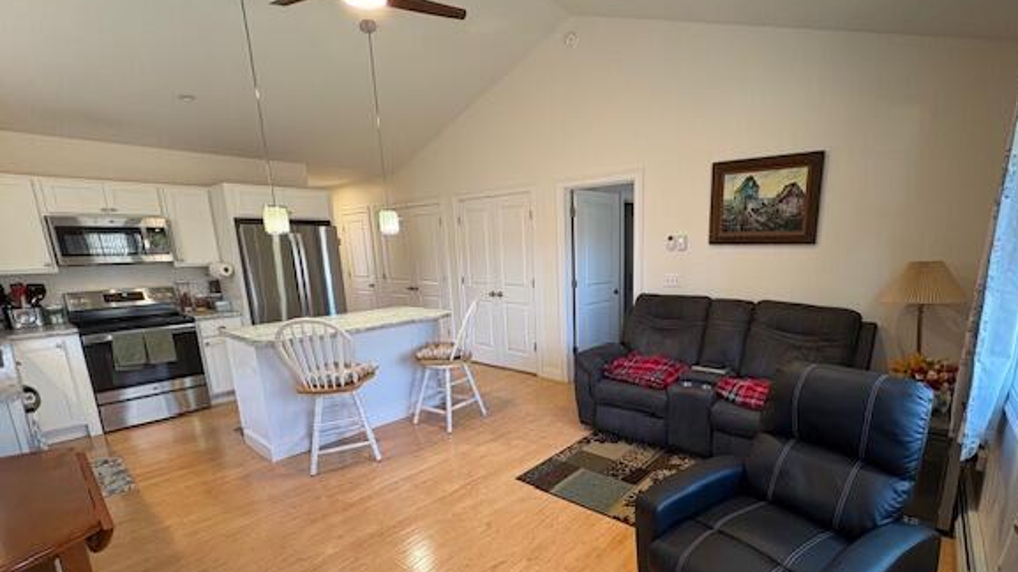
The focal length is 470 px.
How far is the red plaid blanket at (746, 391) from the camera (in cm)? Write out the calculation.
Edge pixels: (715, 388), (769, 392)
True span ≈ 34.2 cm
Apparent span = sqrt((769 - 715)^2 + (392 - 388)^2) = 54 px
Distance = focal length * true span / apparent span = 470 * 34.2 / 54 = 297.7 cm
